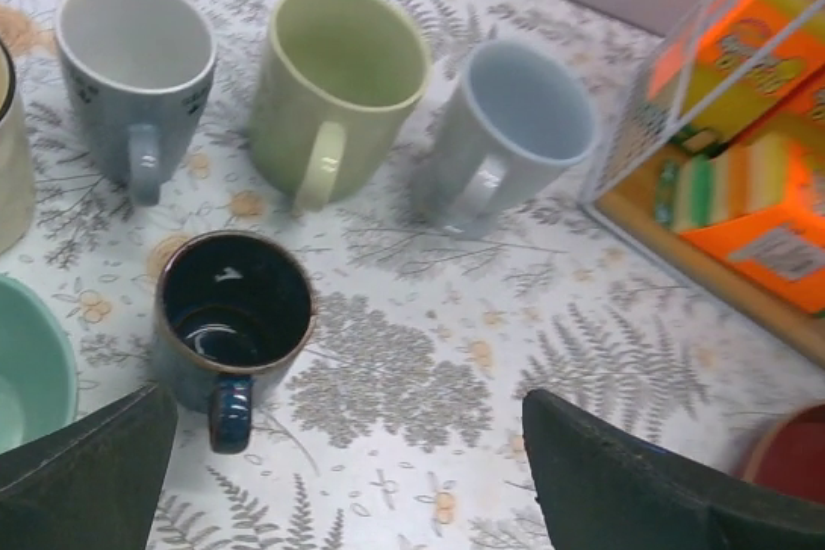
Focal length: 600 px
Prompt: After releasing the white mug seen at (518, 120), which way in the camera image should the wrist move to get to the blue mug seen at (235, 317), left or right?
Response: Left.

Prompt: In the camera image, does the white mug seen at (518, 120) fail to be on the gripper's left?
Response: Yes.

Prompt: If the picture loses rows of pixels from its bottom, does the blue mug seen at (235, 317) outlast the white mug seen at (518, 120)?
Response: No.

